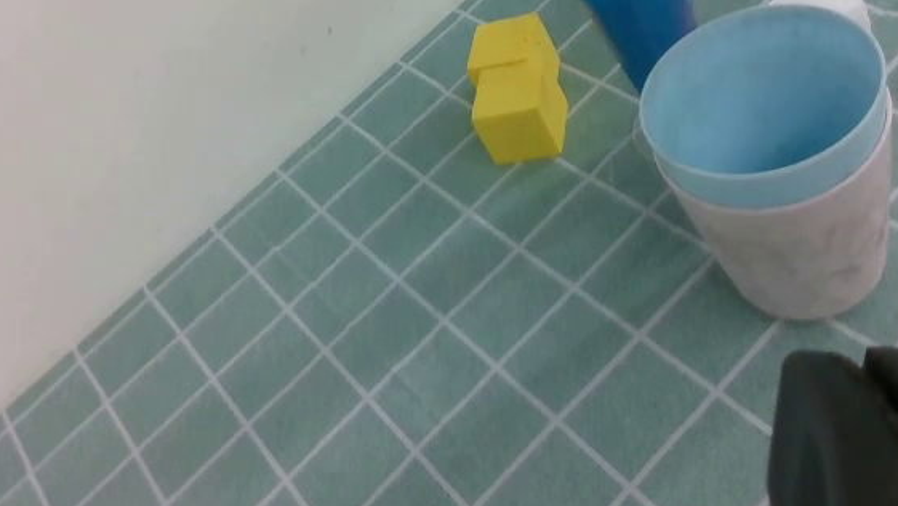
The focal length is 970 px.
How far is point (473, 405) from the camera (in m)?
0.417
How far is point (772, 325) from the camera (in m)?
0.386
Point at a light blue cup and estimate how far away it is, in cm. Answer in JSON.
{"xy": [762, 108], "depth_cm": 37.0}
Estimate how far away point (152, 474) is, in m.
0.465
